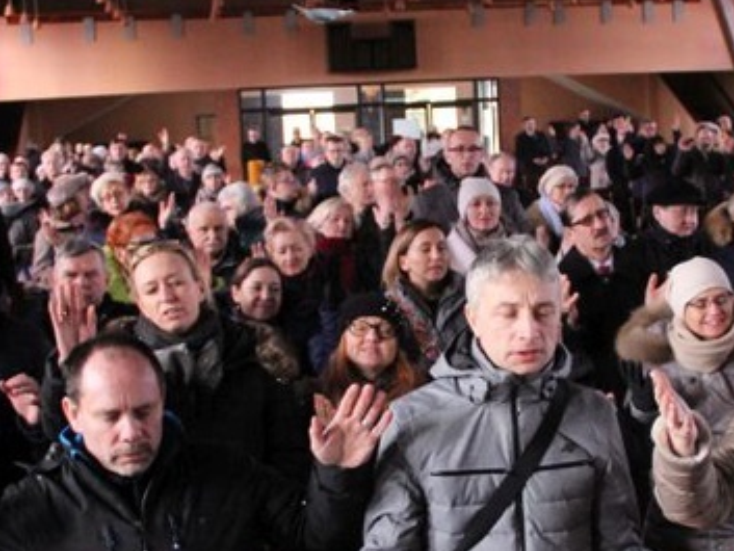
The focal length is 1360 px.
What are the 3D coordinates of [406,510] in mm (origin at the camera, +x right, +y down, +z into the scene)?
(77, 456, 2625)

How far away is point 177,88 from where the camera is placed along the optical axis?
79.9 feet

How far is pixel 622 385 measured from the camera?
4.92m

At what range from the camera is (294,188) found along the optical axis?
810 centimetres

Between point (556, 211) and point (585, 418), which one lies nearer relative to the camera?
point (585, 418)

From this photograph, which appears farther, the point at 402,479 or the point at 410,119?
the point at 410,119

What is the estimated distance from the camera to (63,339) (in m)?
3.62

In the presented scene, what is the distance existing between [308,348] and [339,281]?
82cm

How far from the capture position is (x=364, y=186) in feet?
23.8

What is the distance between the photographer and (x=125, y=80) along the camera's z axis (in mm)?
24234

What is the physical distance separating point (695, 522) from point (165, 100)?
27.5m

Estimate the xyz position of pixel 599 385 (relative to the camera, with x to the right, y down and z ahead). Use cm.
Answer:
(86, 41, 497)

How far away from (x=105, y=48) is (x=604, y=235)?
65.9 feet

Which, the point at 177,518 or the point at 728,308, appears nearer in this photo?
the point at 177,518

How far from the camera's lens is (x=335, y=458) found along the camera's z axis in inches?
103

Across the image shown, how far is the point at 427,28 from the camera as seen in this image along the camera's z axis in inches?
986

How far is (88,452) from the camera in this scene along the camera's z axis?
2626 mm

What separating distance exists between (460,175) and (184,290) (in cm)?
568

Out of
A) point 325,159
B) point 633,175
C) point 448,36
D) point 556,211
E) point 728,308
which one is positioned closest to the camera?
point 728,308

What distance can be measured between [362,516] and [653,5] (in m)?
23.1

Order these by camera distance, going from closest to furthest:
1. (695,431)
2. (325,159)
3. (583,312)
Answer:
(695,431) < (583,312) < (325,159)

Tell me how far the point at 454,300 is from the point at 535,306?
1.84m

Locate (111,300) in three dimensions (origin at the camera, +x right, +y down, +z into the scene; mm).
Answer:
(-950, 95, 5141)
